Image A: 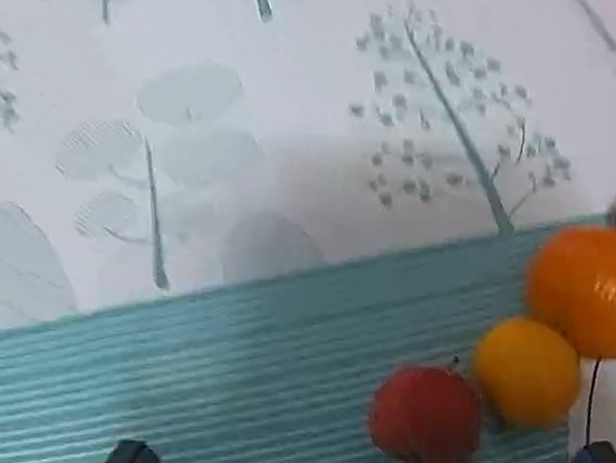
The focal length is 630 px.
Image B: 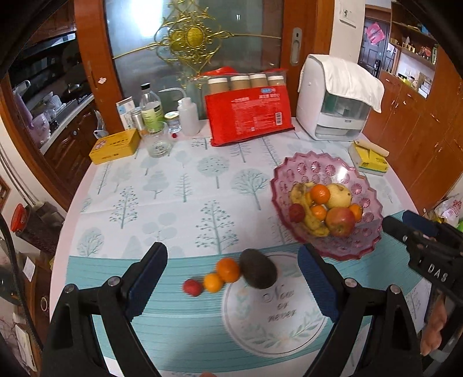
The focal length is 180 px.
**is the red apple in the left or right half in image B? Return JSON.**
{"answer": "right"}

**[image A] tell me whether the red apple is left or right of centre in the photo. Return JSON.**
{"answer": "right"}

